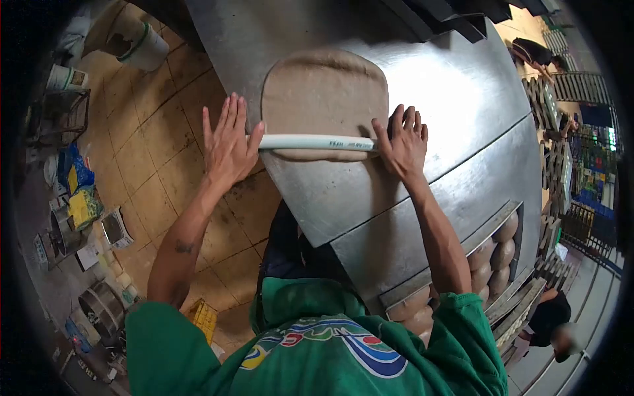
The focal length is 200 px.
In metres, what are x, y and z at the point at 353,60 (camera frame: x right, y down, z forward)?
(0.063, -0.274, 0.308)

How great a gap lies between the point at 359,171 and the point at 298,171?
0.118 meters

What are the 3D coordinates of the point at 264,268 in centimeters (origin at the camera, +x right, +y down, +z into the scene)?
(-16.9, 19.1, 58.0)

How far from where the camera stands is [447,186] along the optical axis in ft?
1.408

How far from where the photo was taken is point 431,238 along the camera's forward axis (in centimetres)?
31.3

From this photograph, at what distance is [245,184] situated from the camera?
118.9cm

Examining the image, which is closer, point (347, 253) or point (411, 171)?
point (411, 171)

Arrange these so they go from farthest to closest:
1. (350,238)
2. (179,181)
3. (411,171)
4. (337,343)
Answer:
(179,181)
(350,238)
(411,171)
(337,343)

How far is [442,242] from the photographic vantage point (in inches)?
11.58

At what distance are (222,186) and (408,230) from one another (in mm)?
398

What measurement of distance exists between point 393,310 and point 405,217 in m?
0.250

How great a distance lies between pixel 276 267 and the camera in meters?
0.586

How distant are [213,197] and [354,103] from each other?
30.2 cm

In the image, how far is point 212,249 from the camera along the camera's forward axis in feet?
4.051

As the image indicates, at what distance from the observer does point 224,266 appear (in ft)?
4.206

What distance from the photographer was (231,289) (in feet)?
4.328

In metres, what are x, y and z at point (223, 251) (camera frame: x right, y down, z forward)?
(-0.663, 0.313, 1.255)

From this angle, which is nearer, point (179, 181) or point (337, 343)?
point (337, 343)

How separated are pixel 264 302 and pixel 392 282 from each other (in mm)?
325

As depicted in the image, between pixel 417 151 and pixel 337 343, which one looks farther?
pixel 417 151

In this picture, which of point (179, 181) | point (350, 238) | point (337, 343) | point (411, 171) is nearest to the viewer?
point (337, 343)

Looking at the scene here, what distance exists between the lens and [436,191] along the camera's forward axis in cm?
42.6

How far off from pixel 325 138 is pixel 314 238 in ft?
0.651
